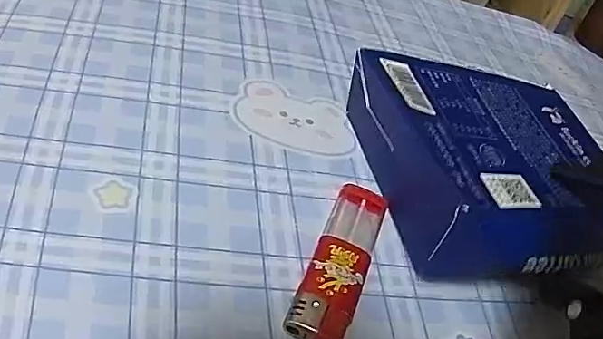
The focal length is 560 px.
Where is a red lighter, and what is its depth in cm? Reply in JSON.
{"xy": [326, 301], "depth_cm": 20.6}
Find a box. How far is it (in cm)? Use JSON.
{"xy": [462, 150], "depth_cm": 24.3}
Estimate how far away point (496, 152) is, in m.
0.25
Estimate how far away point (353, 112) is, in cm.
28.7
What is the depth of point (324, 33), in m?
0.36
